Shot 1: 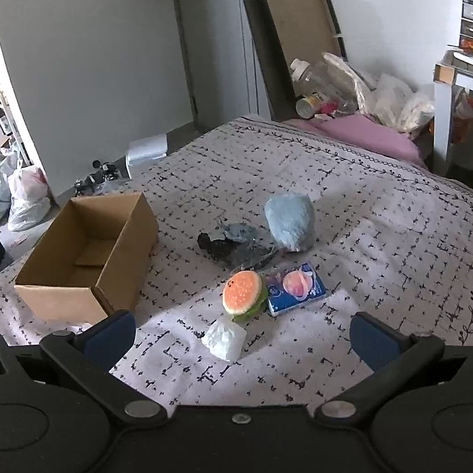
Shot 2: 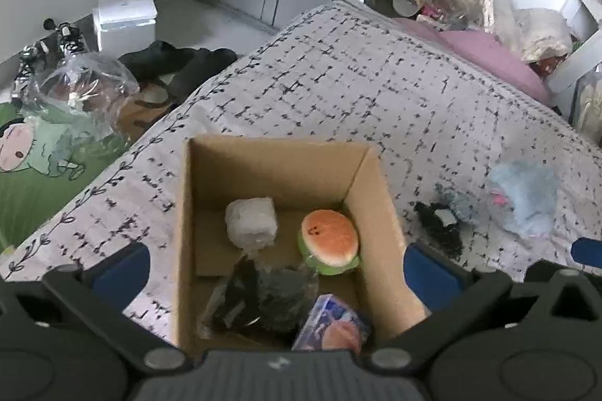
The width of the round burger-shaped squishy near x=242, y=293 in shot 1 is 6 centimetres.
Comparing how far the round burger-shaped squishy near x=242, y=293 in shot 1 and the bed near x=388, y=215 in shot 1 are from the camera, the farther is the bed.
